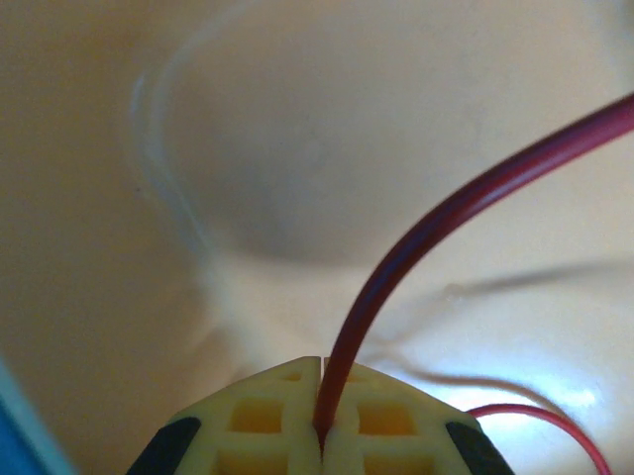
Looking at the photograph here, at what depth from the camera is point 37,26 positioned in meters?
0.078

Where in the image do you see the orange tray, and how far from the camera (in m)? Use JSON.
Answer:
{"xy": [149, 297], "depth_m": 0.102}

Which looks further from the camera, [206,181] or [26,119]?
[206,181]

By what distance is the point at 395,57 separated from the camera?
4.21 inches

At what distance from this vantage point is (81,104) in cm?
9.2

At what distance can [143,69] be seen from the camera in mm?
104

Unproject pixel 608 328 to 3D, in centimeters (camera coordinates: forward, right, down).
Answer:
(11.5, 8.8, 2.7)

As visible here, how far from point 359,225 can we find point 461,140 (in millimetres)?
38

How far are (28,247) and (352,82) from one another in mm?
89

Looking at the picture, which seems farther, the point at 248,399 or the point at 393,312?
the point at 393,312

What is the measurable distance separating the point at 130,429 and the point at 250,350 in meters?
0.046

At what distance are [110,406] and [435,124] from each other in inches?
4.25

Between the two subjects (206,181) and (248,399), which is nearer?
(248,399)

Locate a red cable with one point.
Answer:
(436, 226)

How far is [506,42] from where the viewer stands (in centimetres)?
10.3

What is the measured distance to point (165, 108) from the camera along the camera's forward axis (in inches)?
4.33

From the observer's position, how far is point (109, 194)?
0.100m

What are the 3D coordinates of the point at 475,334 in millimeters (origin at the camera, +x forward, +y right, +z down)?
(120, 50, 31)

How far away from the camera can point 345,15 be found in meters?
0.106
